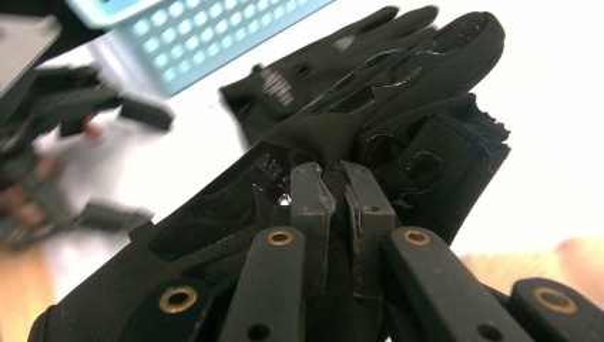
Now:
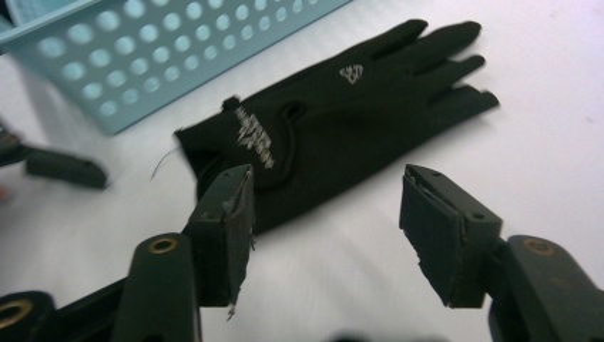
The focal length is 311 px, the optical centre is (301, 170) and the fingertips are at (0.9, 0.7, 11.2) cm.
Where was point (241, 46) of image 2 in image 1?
[260, 30]
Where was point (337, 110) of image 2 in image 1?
[334, 65]
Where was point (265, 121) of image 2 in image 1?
[285, 75]
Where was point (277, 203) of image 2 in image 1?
[293, 125]
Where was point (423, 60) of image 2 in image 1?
[397, 32]
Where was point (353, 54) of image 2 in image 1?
[348, 29]
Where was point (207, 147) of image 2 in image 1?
[243, 96]
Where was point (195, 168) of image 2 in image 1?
[235, 111]
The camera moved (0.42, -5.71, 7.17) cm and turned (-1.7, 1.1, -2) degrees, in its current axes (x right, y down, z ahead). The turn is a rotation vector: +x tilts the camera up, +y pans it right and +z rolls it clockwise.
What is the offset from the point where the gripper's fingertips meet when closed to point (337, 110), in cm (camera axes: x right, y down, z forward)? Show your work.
Same point in image 1: (334, 65)
Lens distortion: small
With the camera's turn undone = (334, 65) rotated by (1.7, -1.1, 2) degrees = (332, 56)
Parallax in y = 56 - 110 = -54 px
Pixels from centre = 56 - 170 = -114 px
Depth = (focal length * move down - pixels from centre * move ahead) / parallax = (311 * (-5.71) - (-114) * 7.17) / (-54) = (-1775.81 - (-817.38)) / (-54) = -958.43 / (-54) = 17.7 cm
Right of the camera = (x - centre x) * depth / focal length = (337 - 301) * 17.7 / 311 = 2.0 cm
Down from the camera = (y - centre y) * depth / focal length = (110 - 170) * 17.7 / 311 = -3.4 cm
From the fingertips = (right, down, depth) - fingertips = (2.0, -3.4, 17.7) - (0.9, 0.7, 11.2) = (1.1, -4.1, 6.5) cm
Between the fingers? no
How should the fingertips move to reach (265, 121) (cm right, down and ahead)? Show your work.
Same point in image 1: (285, 75)
Lens distortion: small
With the camera's turn undone = (285, 75) rotated by (1.7, -1.1, 2) degrees = (282, 64)
Parallax in y = 64 - 121 = -57 px
Pixels from centre = 64 - 170 = -106 px
Depth = (focal length * move down - pixels from centre * move ahead) / parallax = (311 * (-5.71) - (-106) * 7.17) / (-57) = (-1775.81 - (-760.02)) / (-57) = -1015.79 / (-57) = 17.8 cm
Right of the camera = (x - centre x) * depth / focal length = (265 - 301) * 17.8 / 311 = -2.1 cm
Down from the camera = (y - centre y) * depth / focal length = (121 - 170) * 17.8 / 311 = -2.8 cm
From the fingertips = (right, down, depth) - fingertips = (-2.1, -2.8, 17.8) - (0.9, 0.7, 11.2) = (-3.0, -3.5, 6.6) cm
Between the fingers? no
